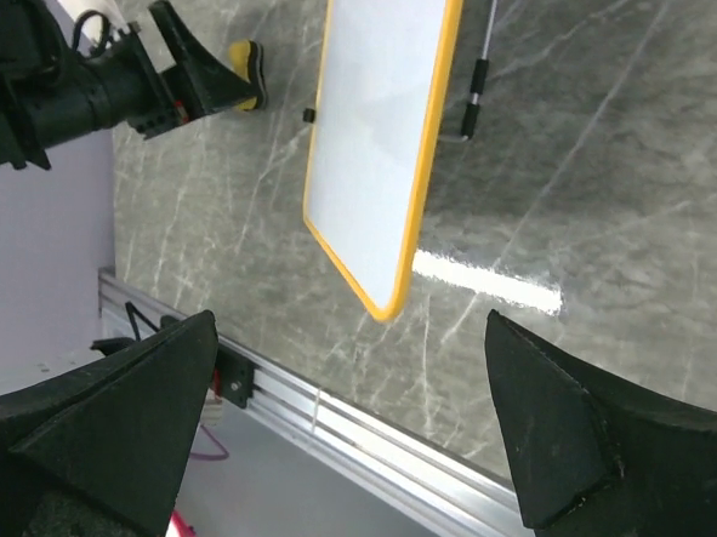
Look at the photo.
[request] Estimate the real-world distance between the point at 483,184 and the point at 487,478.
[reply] 26.7 cm.
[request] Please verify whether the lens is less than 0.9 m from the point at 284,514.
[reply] Yes.
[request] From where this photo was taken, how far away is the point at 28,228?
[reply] 72.3 cm.
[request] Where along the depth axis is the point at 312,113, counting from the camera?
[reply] 45.5 cm.
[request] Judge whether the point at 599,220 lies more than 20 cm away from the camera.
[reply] Yes.
